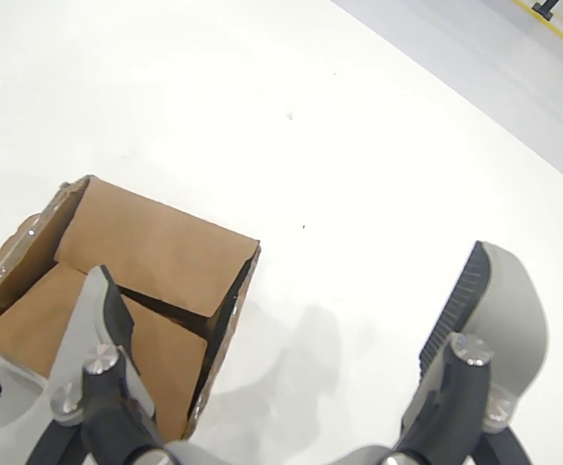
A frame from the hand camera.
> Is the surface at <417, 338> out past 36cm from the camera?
no
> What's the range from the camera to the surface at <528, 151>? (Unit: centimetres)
36.5cm
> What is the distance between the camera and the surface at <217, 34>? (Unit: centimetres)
31.9cm
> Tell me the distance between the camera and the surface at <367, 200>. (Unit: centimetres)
27.8cm
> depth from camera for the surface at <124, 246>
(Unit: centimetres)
12.9cm
